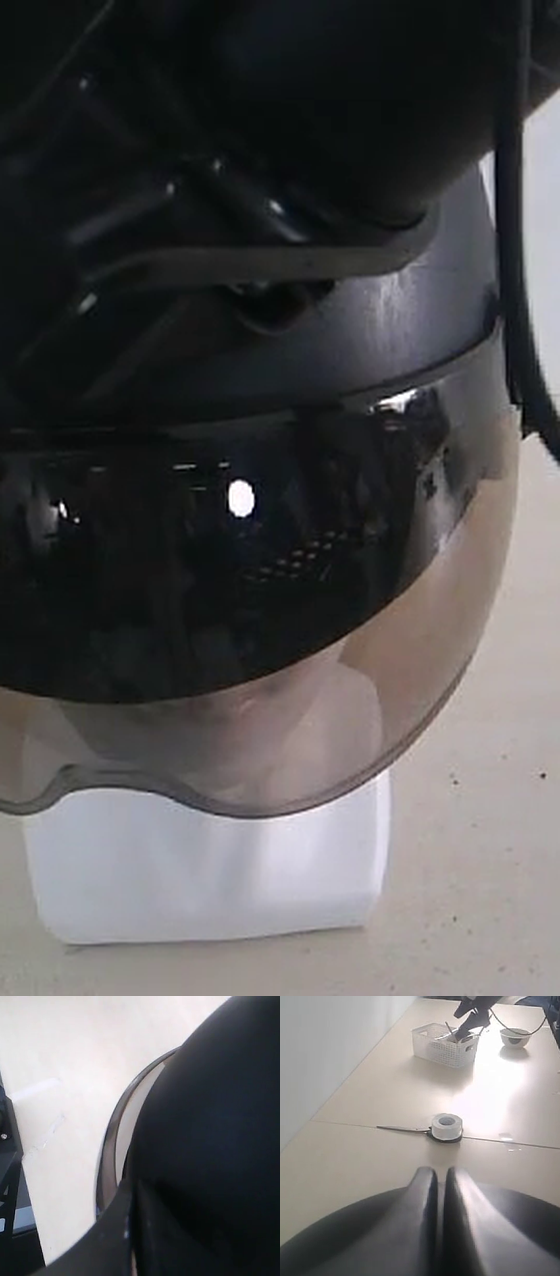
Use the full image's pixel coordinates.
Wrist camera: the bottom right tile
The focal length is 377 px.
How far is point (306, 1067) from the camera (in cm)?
71.1
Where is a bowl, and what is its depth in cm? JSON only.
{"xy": [515, 1036], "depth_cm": 124.1}
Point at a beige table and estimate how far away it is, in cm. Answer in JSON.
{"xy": [354, 1164], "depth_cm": 64.5}
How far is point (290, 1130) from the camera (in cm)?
67.5
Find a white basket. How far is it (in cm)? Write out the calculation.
Location: (445, 1044)
Edges: (411, 1035), (475, 1054)
Size in pixels = √((475 − 411)² + (1054 − 1035)²) = 67 px
Physical size ≈ 19.1 cm
Depth = focal length × physical size ÷ size in pixels = 377 × 19.1 ÷ 67 = 107.5 cm
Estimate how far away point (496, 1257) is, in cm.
6.7
